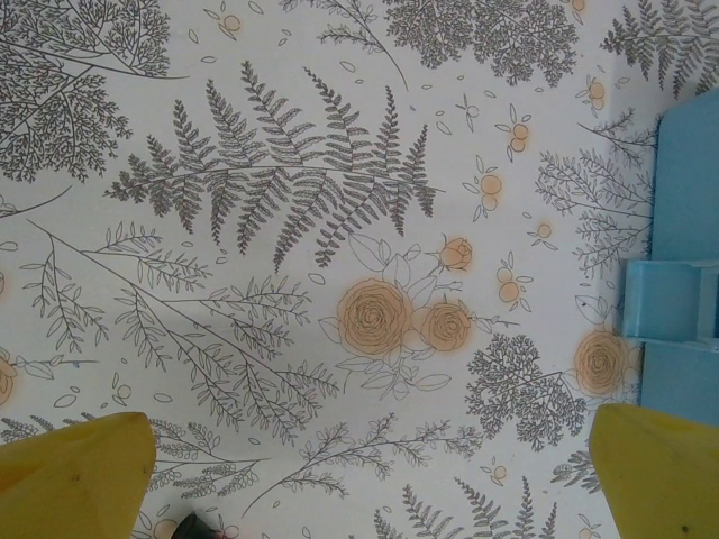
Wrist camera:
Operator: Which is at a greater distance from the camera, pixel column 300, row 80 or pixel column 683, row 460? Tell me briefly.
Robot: The farther one is pixel column 300, row 80.
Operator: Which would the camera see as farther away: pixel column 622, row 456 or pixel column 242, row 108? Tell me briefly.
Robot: pixel column 242, row 108
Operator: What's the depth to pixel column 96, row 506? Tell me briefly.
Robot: I'd estimate 3.0 in.
